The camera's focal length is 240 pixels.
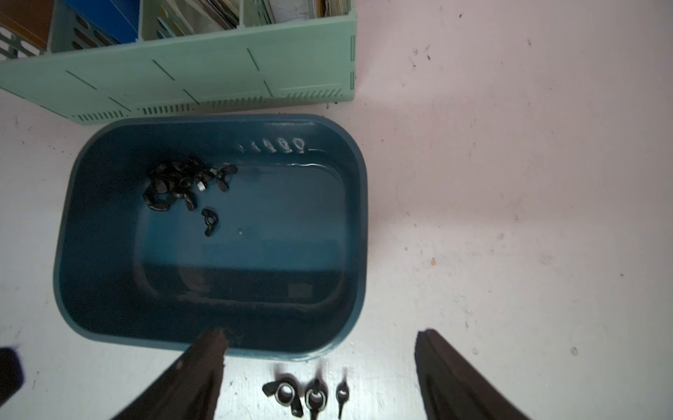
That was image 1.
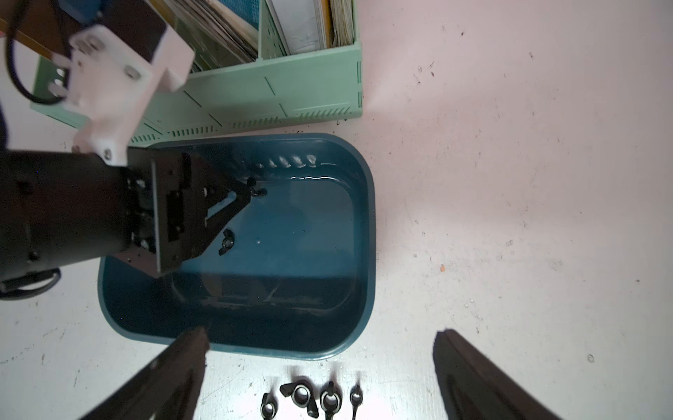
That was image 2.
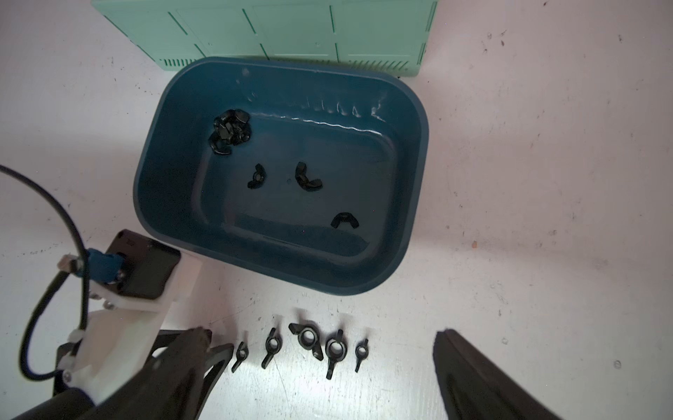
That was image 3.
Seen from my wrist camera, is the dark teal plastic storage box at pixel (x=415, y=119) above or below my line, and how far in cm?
up: 6 cm

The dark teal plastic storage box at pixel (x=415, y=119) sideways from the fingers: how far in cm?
right: 7 cm

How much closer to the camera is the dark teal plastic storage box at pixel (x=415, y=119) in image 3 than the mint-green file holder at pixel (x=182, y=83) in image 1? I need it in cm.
4 cm

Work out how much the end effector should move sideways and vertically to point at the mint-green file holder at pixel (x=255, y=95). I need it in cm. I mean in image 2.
left: 7 cm / up: 8 cm

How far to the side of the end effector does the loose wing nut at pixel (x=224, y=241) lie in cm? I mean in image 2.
left: 11 cm

